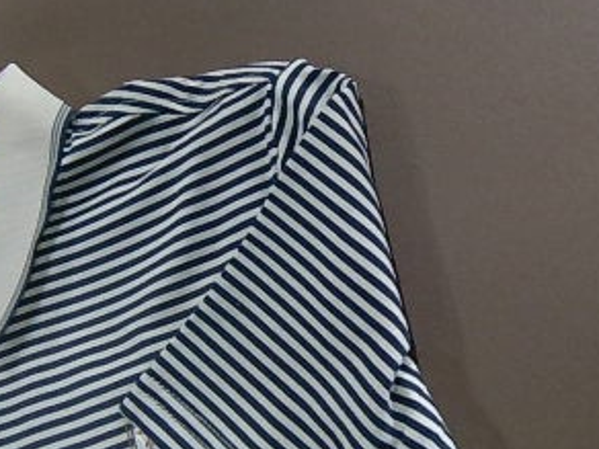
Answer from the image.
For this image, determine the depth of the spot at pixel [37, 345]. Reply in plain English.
From where the picture was taken, the spot at pixel [37, 345] is about 42.1 cm away.
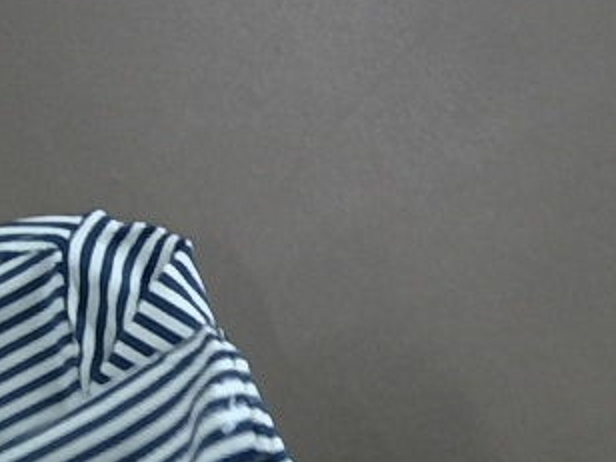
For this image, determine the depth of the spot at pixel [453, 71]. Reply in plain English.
From where the picture was taken, the spot at pixel [453, 71] is about 27.6 cm away.
